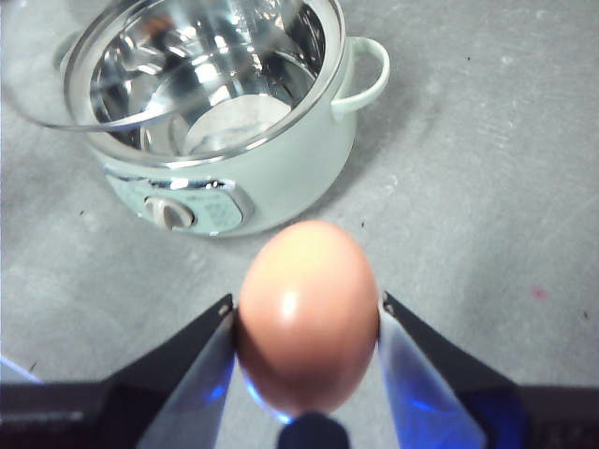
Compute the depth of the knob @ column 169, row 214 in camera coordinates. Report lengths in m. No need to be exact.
0.34
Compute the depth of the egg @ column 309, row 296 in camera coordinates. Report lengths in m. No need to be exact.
0.11
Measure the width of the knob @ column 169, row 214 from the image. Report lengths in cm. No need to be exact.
4
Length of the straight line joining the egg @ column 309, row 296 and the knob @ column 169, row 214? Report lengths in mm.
256
